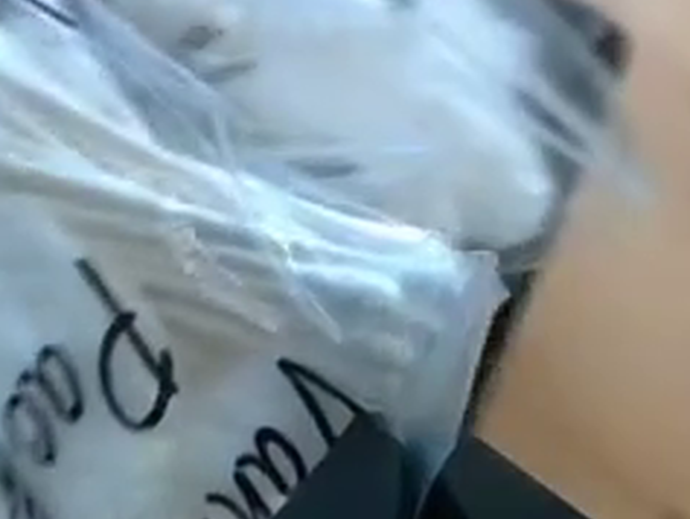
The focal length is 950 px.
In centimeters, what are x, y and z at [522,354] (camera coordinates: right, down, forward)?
(4.0, 2.2, 21.5)

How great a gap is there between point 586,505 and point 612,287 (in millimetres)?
51

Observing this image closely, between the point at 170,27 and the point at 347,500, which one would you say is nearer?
the point at 347,500

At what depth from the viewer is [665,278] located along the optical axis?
22.4cm

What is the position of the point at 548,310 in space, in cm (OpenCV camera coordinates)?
(4.7, 1.2, 21.8)

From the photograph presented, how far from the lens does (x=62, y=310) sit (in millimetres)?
131

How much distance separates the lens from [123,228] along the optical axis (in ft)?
0.416

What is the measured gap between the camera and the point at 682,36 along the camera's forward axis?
0.797 feet

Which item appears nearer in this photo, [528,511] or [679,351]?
[528,511]

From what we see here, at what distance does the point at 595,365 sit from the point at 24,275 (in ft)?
0.437

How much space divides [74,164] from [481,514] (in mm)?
78

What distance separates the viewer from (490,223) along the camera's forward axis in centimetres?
14.2

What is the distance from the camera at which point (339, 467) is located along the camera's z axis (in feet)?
0.290

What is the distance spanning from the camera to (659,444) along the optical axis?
0.695 feet

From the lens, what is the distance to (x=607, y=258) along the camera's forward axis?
0.733ft
